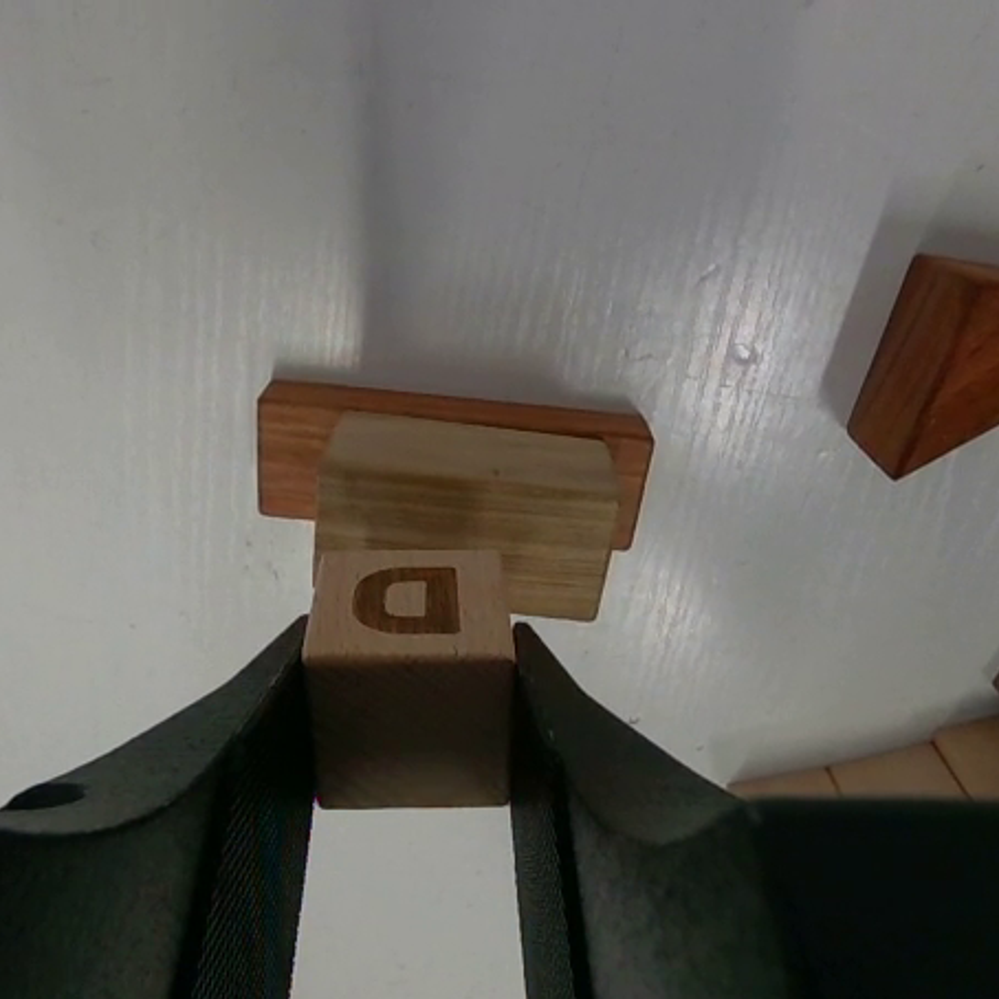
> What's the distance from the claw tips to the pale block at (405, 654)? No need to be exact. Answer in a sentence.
Right now, the pale block at (405, 654) is 28mm from the gripper tips.
